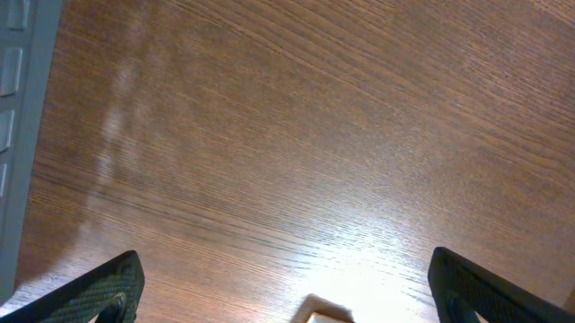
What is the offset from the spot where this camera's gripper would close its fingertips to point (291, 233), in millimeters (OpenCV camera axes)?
(4, 30, 166)

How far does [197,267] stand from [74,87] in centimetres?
17.9

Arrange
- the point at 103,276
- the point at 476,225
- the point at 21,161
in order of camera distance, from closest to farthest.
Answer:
the point at 103,276 < the point at 21,161 < the point at 476,225

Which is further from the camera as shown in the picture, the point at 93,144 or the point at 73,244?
the point at 73,244

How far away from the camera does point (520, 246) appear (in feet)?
0.92

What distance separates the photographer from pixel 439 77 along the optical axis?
0.22m

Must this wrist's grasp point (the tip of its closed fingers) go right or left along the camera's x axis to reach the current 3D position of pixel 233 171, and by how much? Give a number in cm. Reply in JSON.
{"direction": "left", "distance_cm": 4.5}

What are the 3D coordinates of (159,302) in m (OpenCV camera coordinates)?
(-0.125, 0.137, 0.281)

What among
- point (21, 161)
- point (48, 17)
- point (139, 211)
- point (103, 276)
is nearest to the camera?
point (103, 276)

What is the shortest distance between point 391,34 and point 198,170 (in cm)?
18.1

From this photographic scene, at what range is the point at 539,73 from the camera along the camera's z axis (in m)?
0.23

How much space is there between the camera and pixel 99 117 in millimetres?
220

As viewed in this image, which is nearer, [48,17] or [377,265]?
[48,17]

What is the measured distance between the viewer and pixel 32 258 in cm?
25.7

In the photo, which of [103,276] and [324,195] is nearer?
[103,276]

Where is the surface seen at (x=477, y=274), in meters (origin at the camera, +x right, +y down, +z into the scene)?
(0.048, 0.029, 0.073)

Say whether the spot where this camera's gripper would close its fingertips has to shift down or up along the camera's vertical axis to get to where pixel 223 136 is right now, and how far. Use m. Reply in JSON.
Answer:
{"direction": "up", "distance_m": 0.054}

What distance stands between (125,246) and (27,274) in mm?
96

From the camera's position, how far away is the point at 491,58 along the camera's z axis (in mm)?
219

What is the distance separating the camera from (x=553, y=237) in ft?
0.91

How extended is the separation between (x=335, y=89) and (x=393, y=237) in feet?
0.48

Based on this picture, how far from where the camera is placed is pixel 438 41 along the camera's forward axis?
214 mm

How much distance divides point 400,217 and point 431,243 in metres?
0.04

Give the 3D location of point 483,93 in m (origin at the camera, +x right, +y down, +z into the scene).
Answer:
(0.154, -0.054, 0.228)

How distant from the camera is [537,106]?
0.766 ft

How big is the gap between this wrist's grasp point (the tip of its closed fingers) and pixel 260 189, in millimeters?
153

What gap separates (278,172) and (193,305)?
162 mm
